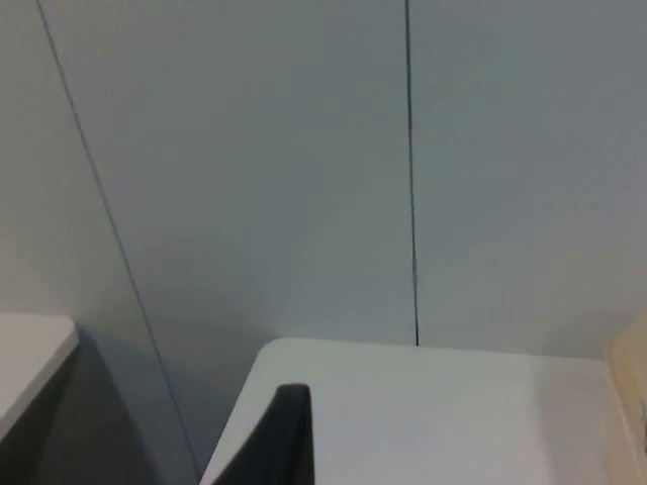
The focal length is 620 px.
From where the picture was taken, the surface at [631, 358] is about 57 cm away.
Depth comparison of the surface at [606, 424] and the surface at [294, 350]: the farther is the surface at [294, 350].
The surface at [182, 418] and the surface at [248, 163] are 52 cm apart.
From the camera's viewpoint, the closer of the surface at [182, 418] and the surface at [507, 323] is the surface at [507, 323].
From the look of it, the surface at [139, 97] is 70 cm from the camera.
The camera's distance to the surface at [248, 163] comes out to 71 cm.
